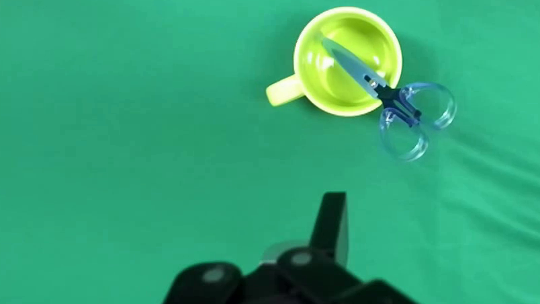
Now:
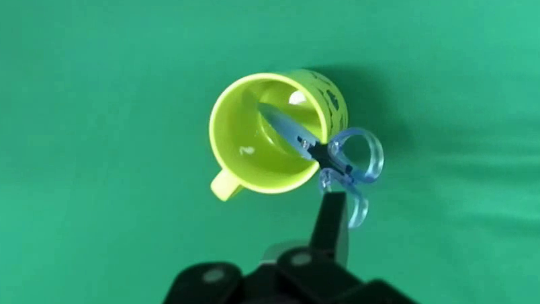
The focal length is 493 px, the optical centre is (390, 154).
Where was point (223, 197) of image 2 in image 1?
[276, 102]
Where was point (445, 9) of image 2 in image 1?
[508, 25]
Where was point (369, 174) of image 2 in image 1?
[437, 123]
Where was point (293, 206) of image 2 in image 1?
[313, 139]
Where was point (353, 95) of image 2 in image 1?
[405, 64]
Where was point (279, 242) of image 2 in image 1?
[286, 167]
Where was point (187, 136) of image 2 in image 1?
[243, 41]
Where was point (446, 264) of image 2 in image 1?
[423, 237]
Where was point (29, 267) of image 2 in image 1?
[27, 103]
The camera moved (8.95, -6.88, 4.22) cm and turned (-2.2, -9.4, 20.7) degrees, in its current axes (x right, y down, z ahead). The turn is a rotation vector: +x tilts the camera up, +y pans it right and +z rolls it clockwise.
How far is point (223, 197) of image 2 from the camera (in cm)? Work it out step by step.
In image 1: (276, 102)
Lens distortion: small
Corrected for the turn = (276, 102) rotated by (2.2, 9.4, -20.7) degrees = (343, 113)
Parallax in x = 343 - 223 = 120 px
Pixels from centre = 343 - 390 = -47 px
Depth = (focal length × move right - pixels from centre × move ahead) / parallax = (493 × 8.95 - (-47) × 4.22) / 120 = (4412.35 - (-198.34)) / 120 = 4610.69 / 120 = 38.4 cm
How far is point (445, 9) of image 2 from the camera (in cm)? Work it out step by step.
In image 1: (508, 25)
Lens distortion: small
Corrected for the turn = (508, 25) rotated by (2.2, 9.4, -20.7) degrees = (537, -52)
Parallax in x = 537 - 445 = 92 px
Pixels from centre = 537 - 390 = 147 px
Depth = (focal length × move right - pixels from centre × move ahead) / parallax = (493 × 8.95 - 147 × 4.22) / 92 = (4412.35 - 620.34) / 92 = 3792.01 / 92 = 41.2 cm
